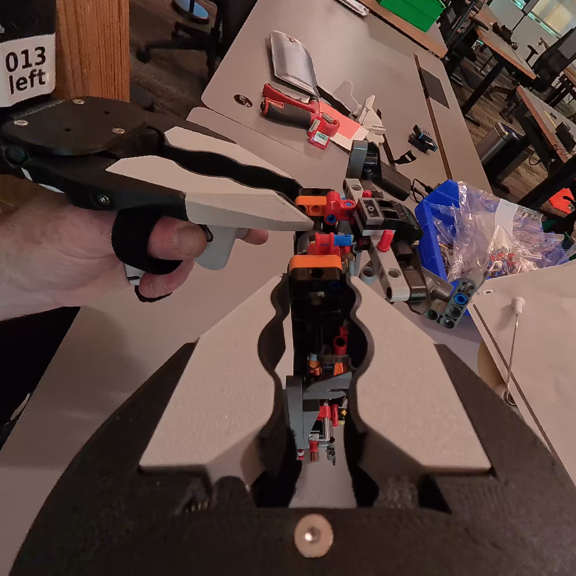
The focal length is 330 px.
Prompt: Depth of the spot at pixel (209, 438) from the viewer?
(1) 11.1cm
(2) 6.7cm
(3) 4.1cm
Response: 2

Prompt: Depth of the spot at pixel (13, 472) from the viewer?
(1) 49.2cm
(2) 17.6cm
(3) 24.8cm
(4) 34.9cm
Response: 3

Prompt: Depth of the spot at pixel (440, 8) from the viewer?
(1) 138.1cm
(2) 86.4cm
Response: 1

Prompt: Depth of the spot at pixel (574, 132) from the viewer?
(1) 120.2cm
(2) 239.9cm
Response: 2

Prompt: Depth of the spot at pixel (453, 403) from the viewer?
(1) 30.5cm
(2) 11.5cm
(3) 18.8cm
(4) 7.1cm
Response: 4

Prompt: Depth of the spot at pixel (23, 282) from the viewer?
(1) 21.7cm
(2) 13.0cm
Response: 1

Prompt: What's the distance to the spot at pixel (543, 348) from the camera position?
(1) 15.1cm
(2) 22.9cm
Response: 2

Prompt: how far between the spot at pixel (13, 472) and the spot at pixel (453, 403)
(1) 31.2cm
(2) 21.5cm
Response: 1

